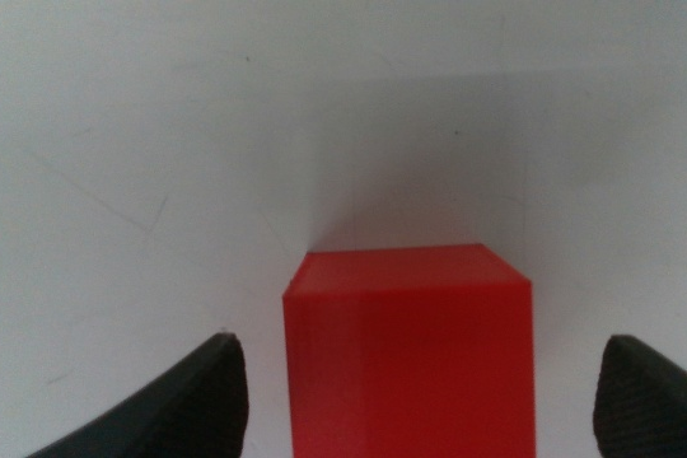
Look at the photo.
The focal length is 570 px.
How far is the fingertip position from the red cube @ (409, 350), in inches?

0.3 inches

